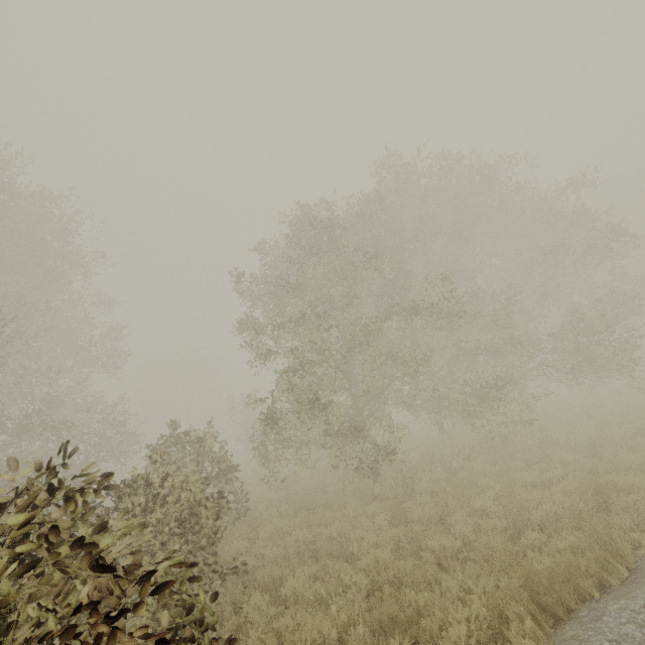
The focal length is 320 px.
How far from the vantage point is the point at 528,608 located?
4.25 metres

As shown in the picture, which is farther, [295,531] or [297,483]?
[297,483]

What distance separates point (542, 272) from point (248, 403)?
1567cm

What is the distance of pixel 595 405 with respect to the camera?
52.0ft

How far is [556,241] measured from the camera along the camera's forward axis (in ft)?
52.5

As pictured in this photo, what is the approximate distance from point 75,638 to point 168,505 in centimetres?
395

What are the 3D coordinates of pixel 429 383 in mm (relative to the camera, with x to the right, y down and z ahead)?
(5460, 3102, 16406)

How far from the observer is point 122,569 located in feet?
9.10

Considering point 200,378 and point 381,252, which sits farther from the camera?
point 200,378

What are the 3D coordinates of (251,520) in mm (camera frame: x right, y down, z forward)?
(-2200, 6131, 9984)

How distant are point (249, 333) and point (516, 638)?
939cm

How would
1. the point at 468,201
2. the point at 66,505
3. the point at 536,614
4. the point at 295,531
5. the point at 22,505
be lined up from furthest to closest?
the point at 468,201 → the point at 295,531 → the point at 536,614 → the point at 66,505 → the point at 22,505

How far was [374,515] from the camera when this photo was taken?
875 cm

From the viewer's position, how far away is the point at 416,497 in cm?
967

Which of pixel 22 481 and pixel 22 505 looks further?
pixel 22 481

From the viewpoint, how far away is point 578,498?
7.18 m

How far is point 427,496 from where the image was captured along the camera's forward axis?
9047mm

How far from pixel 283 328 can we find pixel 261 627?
23.7 ft

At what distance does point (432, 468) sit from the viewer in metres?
10.9

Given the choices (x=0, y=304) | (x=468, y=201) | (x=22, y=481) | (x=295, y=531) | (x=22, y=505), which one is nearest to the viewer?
(x=22, y=505)

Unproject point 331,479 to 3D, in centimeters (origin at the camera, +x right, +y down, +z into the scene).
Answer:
(34, 628, 1291)

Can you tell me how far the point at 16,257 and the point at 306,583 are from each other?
1863 cm
